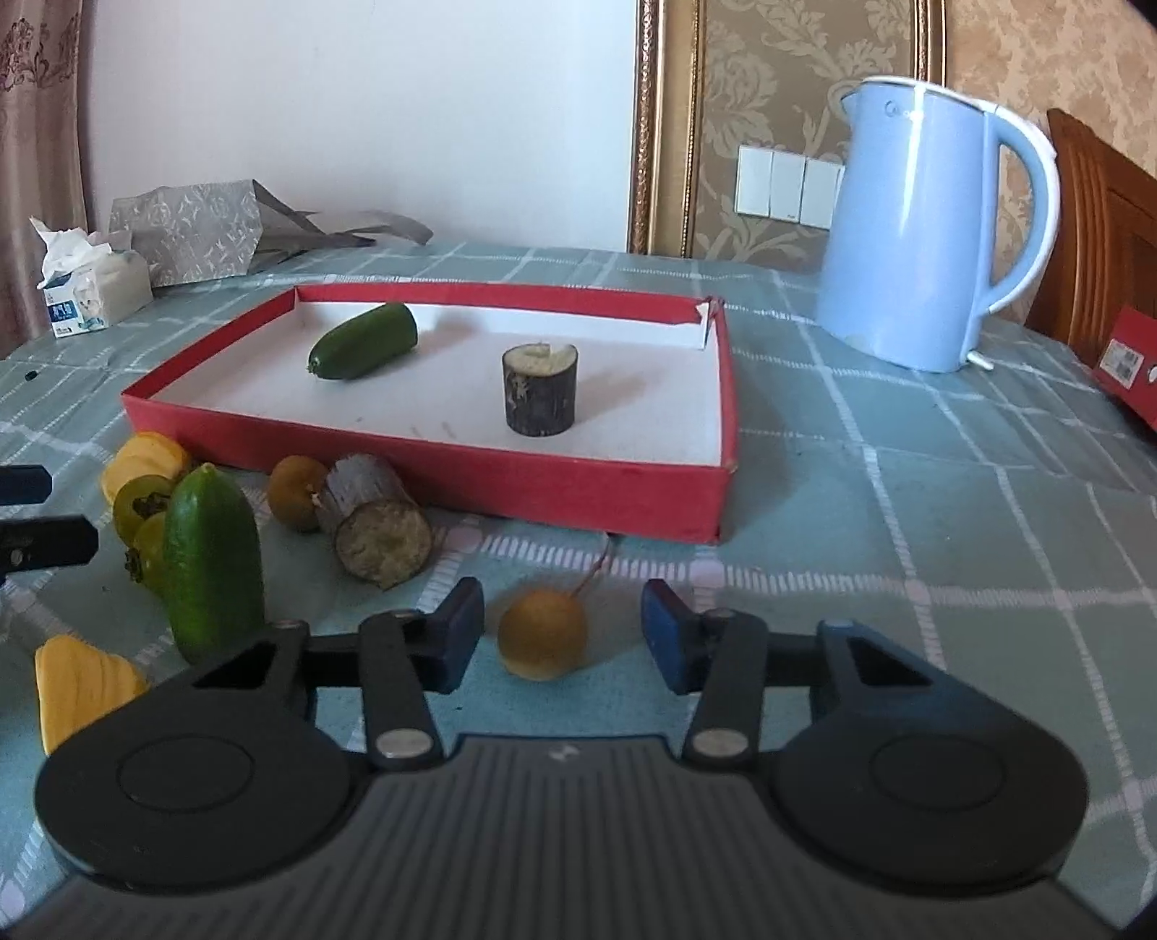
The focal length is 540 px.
Operator: Can I get the width of the yellow fruit seen at (544, 625)? Report lengths in centimetres. Digits only.
Robot: 2.5
Operator: Between the red tray and the yellow fruit seen at (544, 625), which is nearer the lens?
Robot: yellow fruit
Operator: what is distance between the red tray seen at (580, 471) and the pale blue kettle seen at (905, 278)
Report lengths in centimetres. Digits only.
Robot: 33.6
Operator: Compute the depth of the pale blue kettle in camera coordinates. Report lengths in centimetres. Digits only.
Robot: 33.9
